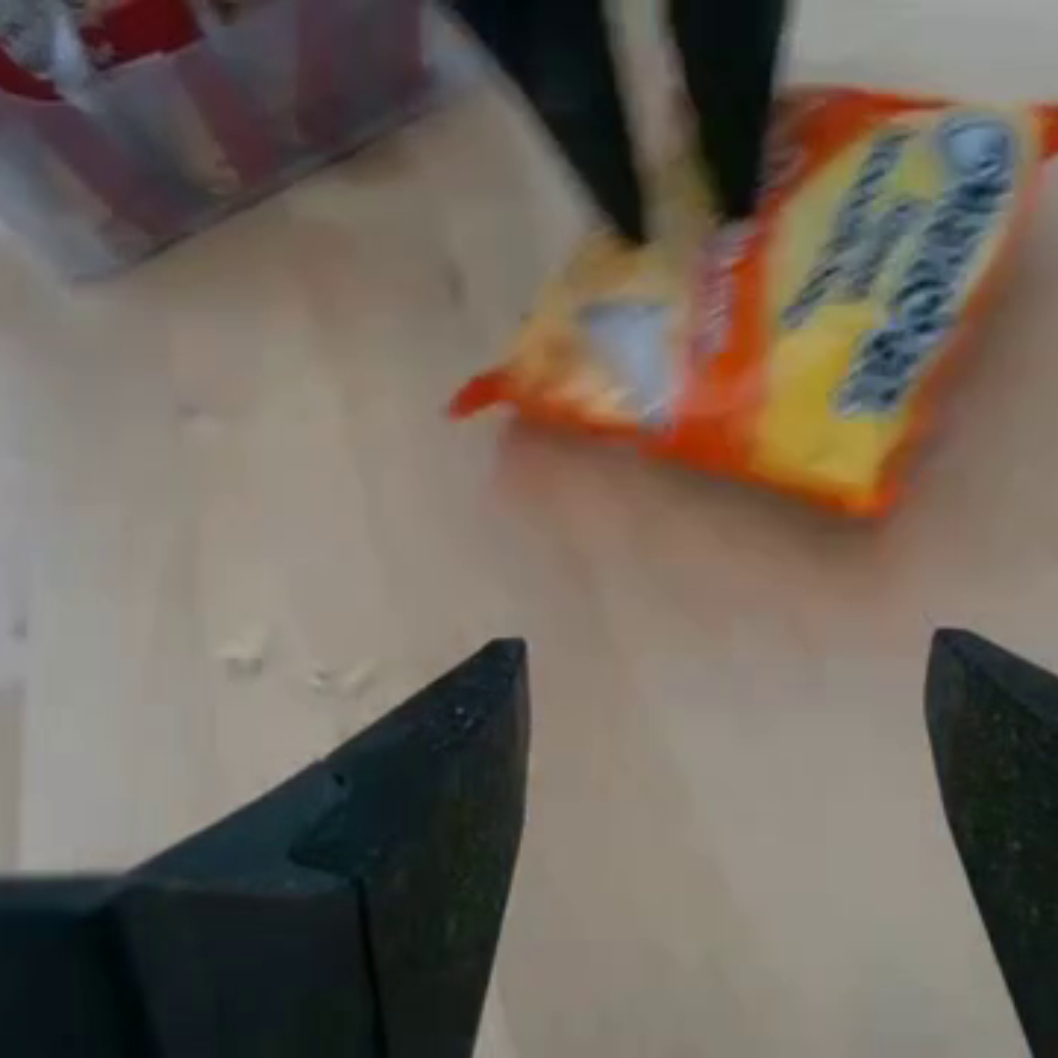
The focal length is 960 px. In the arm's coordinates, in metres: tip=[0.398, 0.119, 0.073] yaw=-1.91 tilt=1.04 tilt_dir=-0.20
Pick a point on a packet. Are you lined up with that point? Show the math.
Packet: pixel (745, 342)
Where the gripper would land if it went straight down: (793, 888)
Offset right in the picture ≈ 0.002 m
Offset up in the picture ≈ 0.125 m
Picture right, in the arm's axes = (cos(yaw), sin(yaw)) = (cos(-1.91), sin(-1.91)) = (-0.333, -0.943)
Picture up, in the arm's axes = (-sin(yaw), cos(yaw)) = (0.943, -0.333)
Move = offset right × picture right + offset up × picture up = 0.002 × (-0.333, -0.943) + 0.125 × (0.943, -0.333) = (0.117, -0.044) m
Goal = tip + move = (0.398, 0.119) + (0.117, -0.044) = (0.515, 0.075) m
Distance to move = √(0.117² + (-0.044)²) = 0.125 m
Lined up (within 0.02 m)? 0.125 ≥ 0.02, so no
